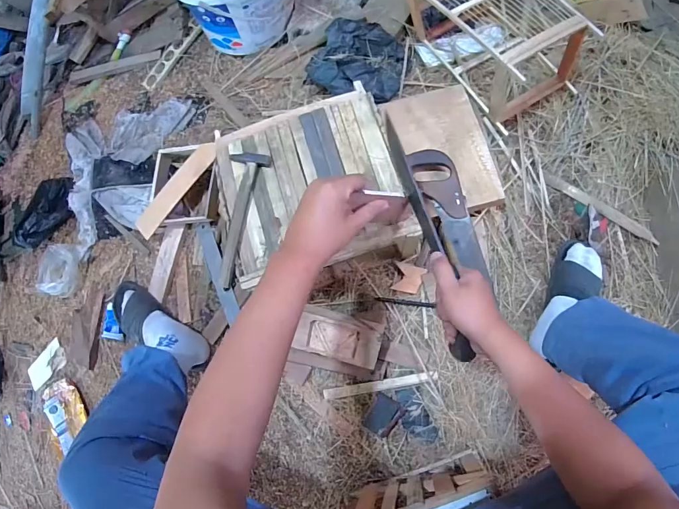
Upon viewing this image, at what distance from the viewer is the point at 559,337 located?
2.078 ft

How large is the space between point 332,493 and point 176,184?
0.751 m

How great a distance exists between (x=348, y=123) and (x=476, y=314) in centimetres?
37.7

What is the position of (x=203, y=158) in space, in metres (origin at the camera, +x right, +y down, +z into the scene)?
(-0.311, -0.219, 0.863)

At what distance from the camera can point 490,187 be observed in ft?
2.475

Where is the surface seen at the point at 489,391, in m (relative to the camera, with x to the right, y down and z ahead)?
(0.295, 0.275, 0.739)

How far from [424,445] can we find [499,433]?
0.511ft

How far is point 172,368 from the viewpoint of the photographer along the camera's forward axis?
26.17 inches

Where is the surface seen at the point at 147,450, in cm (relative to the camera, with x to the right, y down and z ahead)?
(-25.3, 23.2, 42.6)

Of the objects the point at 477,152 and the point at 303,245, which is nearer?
the point at 303,245

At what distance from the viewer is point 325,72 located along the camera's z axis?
868 millimetres

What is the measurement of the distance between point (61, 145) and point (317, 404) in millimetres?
1064

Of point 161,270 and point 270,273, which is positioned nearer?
point 270,273

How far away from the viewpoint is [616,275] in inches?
28.70

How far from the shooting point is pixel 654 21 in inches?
28.75

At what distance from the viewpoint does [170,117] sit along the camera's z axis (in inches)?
38.41

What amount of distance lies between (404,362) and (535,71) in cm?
72.0

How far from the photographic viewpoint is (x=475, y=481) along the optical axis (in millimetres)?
520

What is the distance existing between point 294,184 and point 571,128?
0.635 metres

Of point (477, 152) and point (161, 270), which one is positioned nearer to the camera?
point (477, 152)

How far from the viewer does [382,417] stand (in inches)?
29.14

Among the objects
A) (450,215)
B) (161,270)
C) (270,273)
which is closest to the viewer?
(270,273)

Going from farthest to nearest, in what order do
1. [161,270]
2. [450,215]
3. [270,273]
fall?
[161,270]
[450,215]
[270,273]
